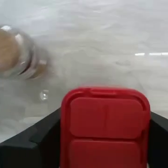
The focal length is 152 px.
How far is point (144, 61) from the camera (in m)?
0.160
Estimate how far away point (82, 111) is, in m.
0.076
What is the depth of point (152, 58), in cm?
15.9
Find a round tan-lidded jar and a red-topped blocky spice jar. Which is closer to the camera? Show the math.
Round tan-lidded jar: pixel (6, 51), depth: about 10.5 cm
Red-topped blocky spice jar: pixel (105, 126), depth: about 7.6 cm
Comparison: 7.6 < 10.5
Answer: red-topped blocky spice jar
